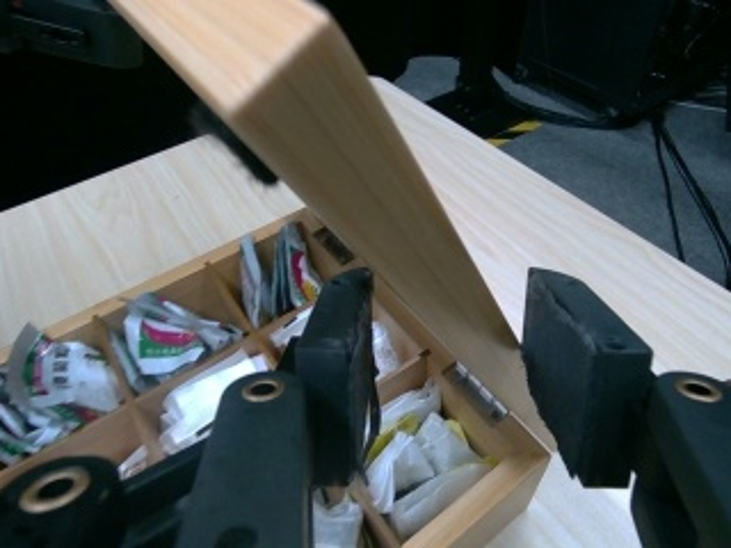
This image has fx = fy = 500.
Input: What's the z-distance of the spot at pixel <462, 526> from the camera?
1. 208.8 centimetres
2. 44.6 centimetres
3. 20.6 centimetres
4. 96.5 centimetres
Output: 3.
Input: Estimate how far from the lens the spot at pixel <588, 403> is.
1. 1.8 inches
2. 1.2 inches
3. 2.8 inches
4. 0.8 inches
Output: 3.
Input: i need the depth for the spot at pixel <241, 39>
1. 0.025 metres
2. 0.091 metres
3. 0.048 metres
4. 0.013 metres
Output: 3.
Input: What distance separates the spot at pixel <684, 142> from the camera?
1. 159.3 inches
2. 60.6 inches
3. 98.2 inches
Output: 2.
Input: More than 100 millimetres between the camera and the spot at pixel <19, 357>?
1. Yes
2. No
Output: 1.
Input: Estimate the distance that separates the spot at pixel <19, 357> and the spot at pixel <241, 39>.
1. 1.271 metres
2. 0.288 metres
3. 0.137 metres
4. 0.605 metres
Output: 2.
